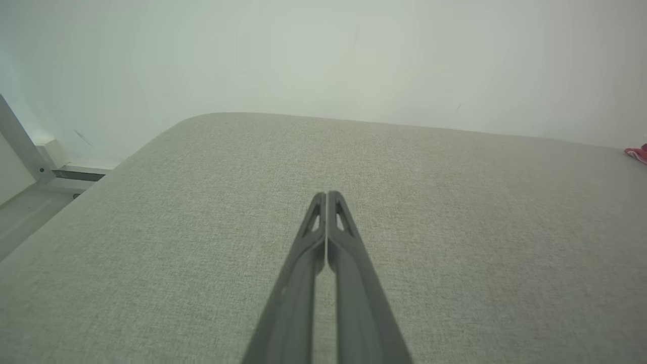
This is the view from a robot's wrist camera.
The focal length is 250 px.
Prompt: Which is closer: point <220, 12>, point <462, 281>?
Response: point <462, 281>

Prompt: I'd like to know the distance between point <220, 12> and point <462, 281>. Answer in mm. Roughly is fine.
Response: 633

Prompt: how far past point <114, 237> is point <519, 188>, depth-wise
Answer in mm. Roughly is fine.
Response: 73

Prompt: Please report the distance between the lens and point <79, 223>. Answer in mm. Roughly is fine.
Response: 226

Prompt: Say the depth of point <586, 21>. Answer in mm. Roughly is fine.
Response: 465

